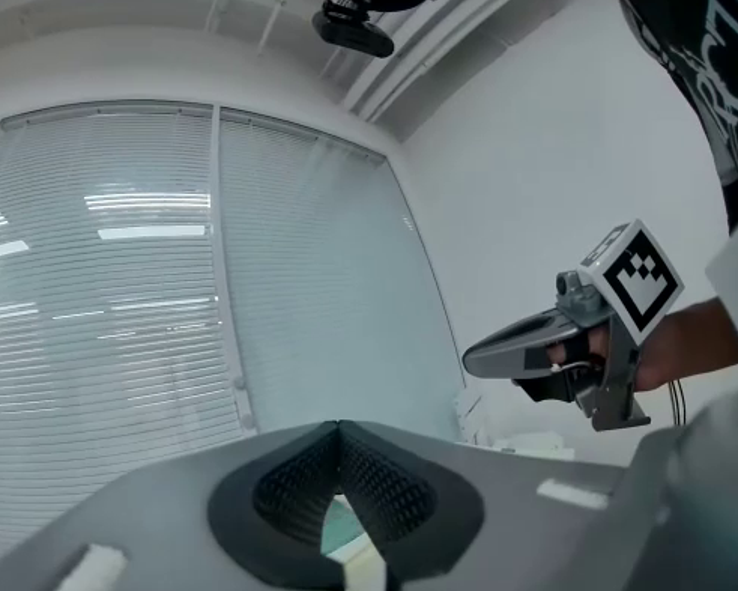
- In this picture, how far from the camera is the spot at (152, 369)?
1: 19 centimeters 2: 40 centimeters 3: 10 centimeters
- 2
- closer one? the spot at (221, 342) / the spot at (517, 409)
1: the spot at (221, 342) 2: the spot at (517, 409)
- 1
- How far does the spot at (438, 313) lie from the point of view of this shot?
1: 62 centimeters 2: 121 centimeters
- 2
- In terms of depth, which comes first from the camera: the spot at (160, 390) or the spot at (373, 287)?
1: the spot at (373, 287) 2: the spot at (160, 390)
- 2
